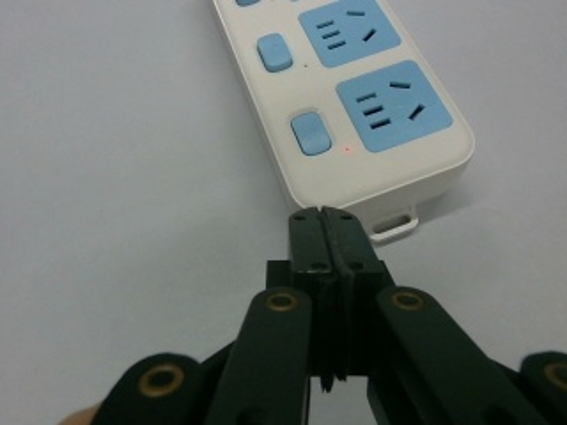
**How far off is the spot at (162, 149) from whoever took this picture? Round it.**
7 inches

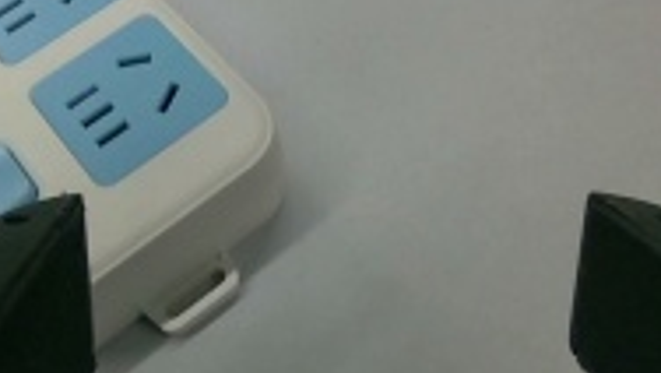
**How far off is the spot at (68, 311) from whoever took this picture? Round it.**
3 inches

